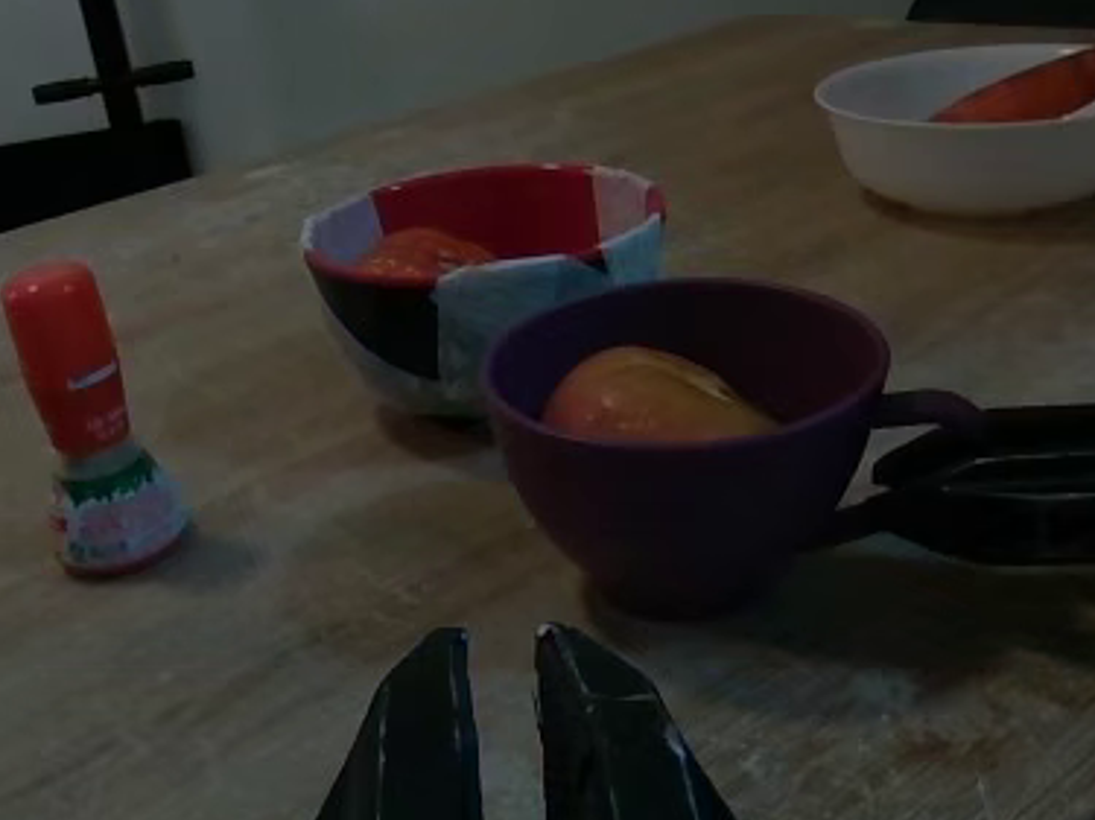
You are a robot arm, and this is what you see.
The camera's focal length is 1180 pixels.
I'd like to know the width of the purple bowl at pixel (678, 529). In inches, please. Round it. 4
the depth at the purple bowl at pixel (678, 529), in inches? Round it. 11
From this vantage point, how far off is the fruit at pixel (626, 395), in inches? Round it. 12
